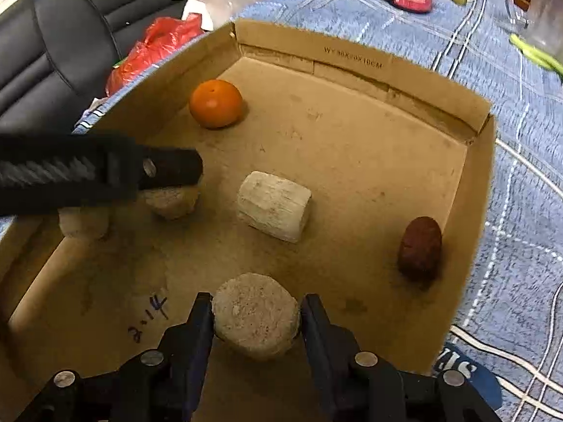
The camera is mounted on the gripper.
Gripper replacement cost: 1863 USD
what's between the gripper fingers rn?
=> A pale beige, roundish chunk is between the two black fingers.
How broad is the pale block at (274, 205)? Answer in a sentence.
=> The physical width of the pale block at (274, 205) comes out to 3.3 cm.
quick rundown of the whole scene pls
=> A shallow cardboard box holds an orange round fruit, a dark red wrinkled oval item and several pale beige chunks, with 2.14 handwritten on its base. Black gripper fingers are at one of the chunks, and a blurry black bar cuts in from the left. Around the box there's a blue patterned cloth, a red plastic bag and a black padded seat.
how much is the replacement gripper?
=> 1863 USD
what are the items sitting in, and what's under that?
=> They're in a shallow brown cardboard box on a blue denim-look cloth.
